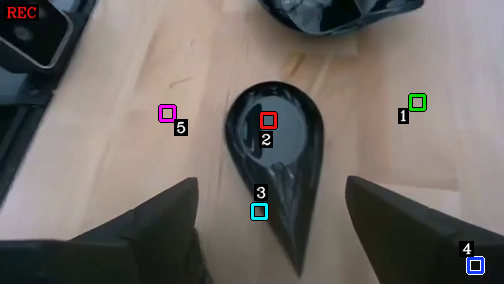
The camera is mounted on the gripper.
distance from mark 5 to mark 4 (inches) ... 5.7
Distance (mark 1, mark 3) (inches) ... 4.1
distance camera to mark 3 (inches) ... 5.0
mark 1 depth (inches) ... 5.5
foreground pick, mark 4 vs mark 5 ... mark 4
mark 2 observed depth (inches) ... 5.2
